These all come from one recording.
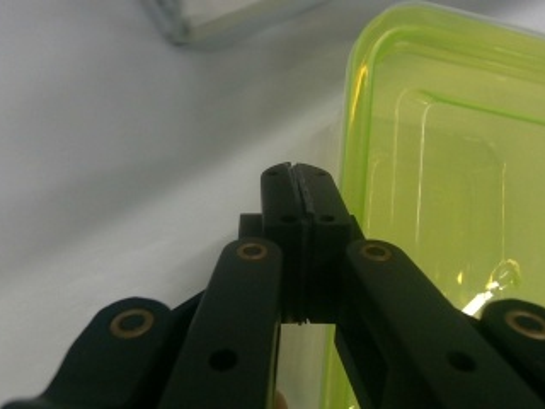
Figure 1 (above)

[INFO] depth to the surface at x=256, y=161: 13.7 centimetres.
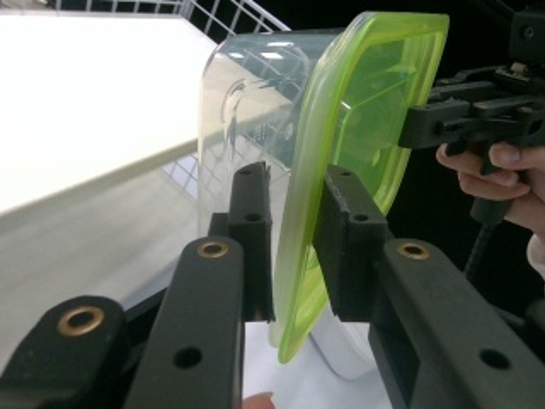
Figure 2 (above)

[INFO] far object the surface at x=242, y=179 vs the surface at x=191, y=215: The surface at x=191, y=215.
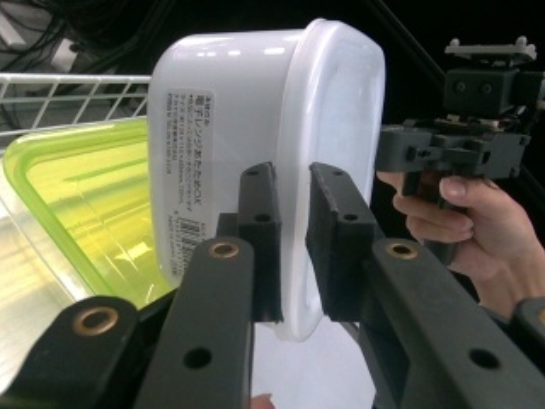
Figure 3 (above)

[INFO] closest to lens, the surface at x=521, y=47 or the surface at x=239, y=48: The surface at x=239, y=48.
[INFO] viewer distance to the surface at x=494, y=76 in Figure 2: 24.7 centimetres.
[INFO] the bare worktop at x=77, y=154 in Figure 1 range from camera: 12.3 centimetres.
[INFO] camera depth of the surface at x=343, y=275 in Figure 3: 8.4 centimetres.
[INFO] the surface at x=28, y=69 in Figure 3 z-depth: 133.6 centimetres.
